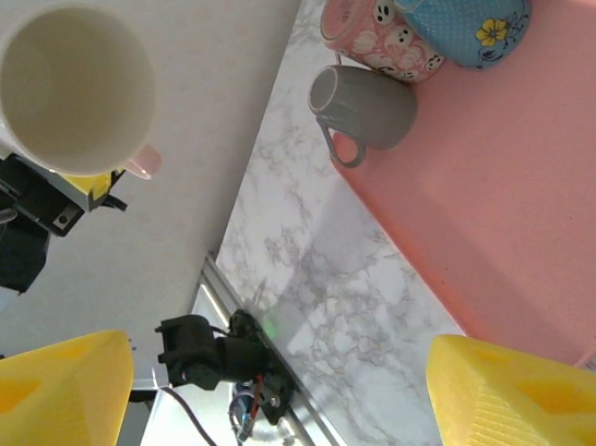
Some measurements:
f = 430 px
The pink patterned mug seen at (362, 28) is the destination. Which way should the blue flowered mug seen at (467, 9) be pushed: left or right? left
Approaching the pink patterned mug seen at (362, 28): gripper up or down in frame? up
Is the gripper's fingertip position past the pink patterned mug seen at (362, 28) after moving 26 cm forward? No.
